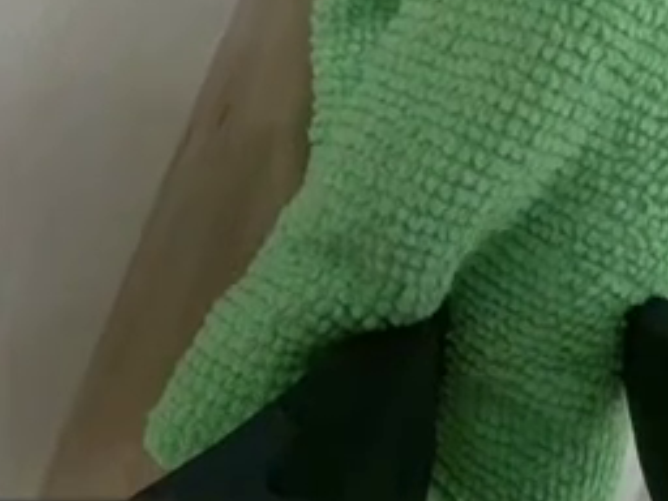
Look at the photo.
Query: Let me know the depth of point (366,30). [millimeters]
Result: Approximately 88 mm
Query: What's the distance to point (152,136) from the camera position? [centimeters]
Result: Approximately 9 cm
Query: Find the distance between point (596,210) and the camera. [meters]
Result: Approximately 0.09 m
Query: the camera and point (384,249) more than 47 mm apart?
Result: Yep
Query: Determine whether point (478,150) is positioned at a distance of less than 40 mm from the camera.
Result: Nope
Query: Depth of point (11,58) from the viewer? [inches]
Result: Approximately 3 in
